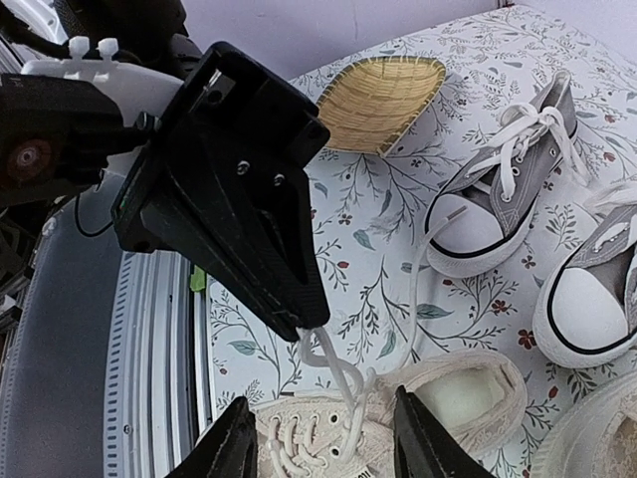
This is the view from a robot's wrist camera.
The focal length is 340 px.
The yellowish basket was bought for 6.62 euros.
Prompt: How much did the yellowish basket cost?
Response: The yellowish basket cost 6.62 euros.

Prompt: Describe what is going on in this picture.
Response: A black robot gripper is at the lace of a beige shoe on a covered table, with a pair of grey sneakers and a basket nearby.

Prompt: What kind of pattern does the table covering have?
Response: It has a printed pattern of flowers, leaves and thin stems on a pale background.

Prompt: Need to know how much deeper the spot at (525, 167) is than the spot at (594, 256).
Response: 2.5 inches

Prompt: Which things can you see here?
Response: There are shoes with laces, a yellowish basket, black robot grippers, part of a pale rounded container and a cloth-covered table.

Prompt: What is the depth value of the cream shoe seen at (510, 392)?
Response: 5.5 inches

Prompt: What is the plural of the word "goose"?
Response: Geese

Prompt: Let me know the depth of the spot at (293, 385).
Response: 10.7 inches

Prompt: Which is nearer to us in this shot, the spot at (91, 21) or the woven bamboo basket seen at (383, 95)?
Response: the spot at (91, 21)

